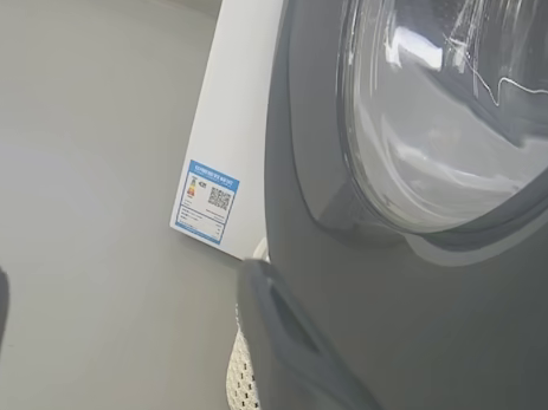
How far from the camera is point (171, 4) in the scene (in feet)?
4.443

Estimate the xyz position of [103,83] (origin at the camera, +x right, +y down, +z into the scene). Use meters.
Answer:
(-0.297, -0.215, 0.999)

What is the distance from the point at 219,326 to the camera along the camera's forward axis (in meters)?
0.675

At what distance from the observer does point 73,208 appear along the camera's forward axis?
74.3 cm

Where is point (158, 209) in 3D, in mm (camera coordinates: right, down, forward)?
(-156, 8, 791)

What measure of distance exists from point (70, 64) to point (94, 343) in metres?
0.612

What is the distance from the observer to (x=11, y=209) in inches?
27.81

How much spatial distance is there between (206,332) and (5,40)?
0.713 m

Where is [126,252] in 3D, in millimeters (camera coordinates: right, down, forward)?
(-182, 61, 716)

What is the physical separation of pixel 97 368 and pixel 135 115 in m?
0.485

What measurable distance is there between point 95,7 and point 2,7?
20.6 cm

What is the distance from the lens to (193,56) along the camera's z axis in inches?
46.28

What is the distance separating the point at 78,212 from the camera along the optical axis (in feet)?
2.434

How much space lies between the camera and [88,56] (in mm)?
1058

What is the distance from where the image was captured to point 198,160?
671mm

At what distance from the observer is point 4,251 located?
651 mm
